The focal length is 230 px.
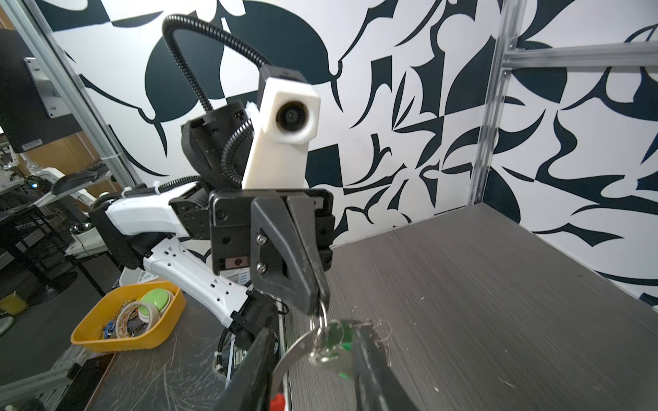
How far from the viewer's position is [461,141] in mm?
737

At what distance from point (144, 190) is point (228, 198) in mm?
303

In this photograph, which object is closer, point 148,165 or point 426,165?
point 148,165

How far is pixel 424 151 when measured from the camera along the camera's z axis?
727 mm

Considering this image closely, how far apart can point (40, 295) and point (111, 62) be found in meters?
2.814

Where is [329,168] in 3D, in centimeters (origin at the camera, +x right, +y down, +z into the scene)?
(4.7, -11.0, 69.7)

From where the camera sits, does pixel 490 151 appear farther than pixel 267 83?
Yes

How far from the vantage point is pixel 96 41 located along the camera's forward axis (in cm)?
47.1

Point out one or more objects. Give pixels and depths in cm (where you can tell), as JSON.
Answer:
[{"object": "green key", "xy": [336, 338], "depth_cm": 11.6}, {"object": "small silver ring", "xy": [322, 315]}]

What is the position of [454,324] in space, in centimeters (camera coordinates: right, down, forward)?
(29.8, 23.1, 48.6)

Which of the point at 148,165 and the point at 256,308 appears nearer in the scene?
the point at 256,308

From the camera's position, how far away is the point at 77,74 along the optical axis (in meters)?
0.490

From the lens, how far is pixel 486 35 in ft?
1.970

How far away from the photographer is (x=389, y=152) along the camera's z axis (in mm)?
709

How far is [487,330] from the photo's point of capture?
464mm

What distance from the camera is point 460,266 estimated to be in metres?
0.596

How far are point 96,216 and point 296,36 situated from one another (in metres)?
0.516

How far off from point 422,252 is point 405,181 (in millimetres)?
232
